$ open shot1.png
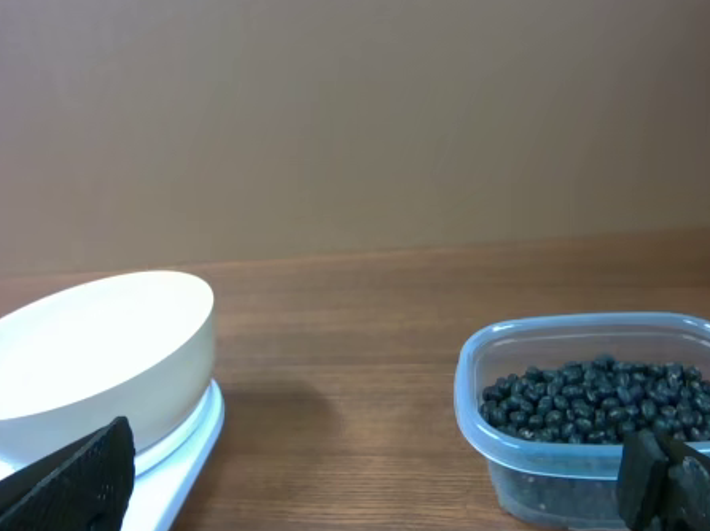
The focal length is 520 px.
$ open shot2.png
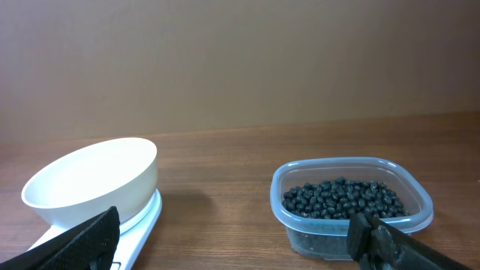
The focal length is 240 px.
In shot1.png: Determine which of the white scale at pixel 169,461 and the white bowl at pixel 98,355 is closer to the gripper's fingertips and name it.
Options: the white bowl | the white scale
the white scale
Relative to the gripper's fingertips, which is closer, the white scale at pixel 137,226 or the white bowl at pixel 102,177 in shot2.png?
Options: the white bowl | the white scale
the white scale
